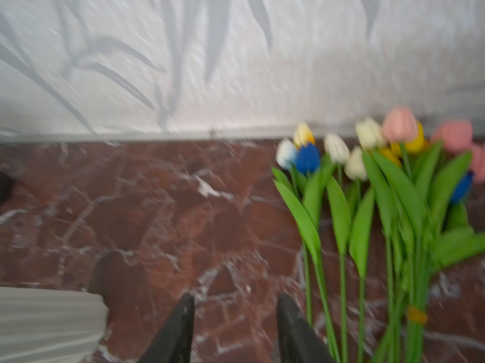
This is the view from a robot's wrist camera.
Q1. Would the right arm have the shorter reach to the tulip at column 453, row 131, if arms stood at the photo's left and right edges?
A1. Yes.

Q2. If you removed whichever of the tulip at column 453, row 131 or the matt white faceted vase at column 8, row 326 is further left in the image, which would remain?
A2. The tulip.

